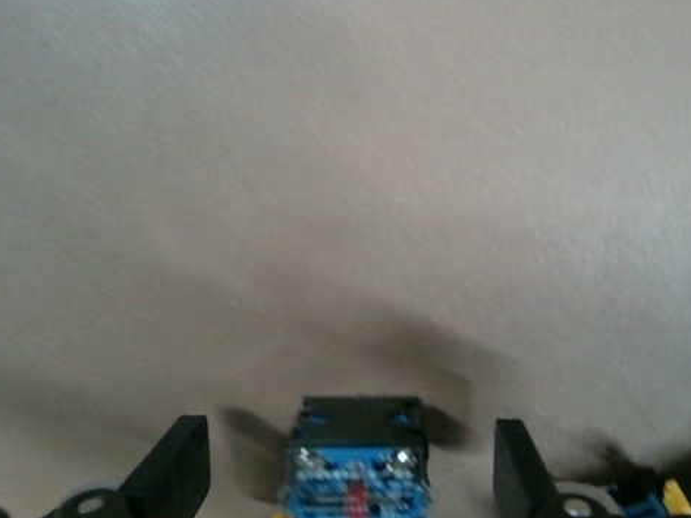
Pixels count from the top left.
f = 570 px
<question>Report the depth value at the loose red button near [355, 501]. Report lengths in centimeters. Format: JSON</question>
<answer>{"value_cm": 13.4}</answer>
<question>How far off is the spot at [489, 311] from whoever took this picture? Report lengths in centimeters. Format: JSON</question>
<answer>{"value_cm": 15.0}</answer>
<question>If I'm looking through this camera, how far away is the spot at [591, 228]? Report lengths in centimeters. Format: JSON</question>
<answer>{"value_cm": 14.4}</answer>
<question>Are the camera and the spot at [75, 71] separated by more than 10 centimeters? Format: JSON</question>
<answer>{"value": true}</answer>
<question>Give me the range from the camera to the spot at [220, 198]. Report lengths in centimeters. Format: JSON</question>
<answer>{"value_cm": 14.8}</answer>
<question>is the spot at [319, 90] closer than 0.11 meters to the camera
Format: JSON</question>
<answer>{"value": false}</answer>
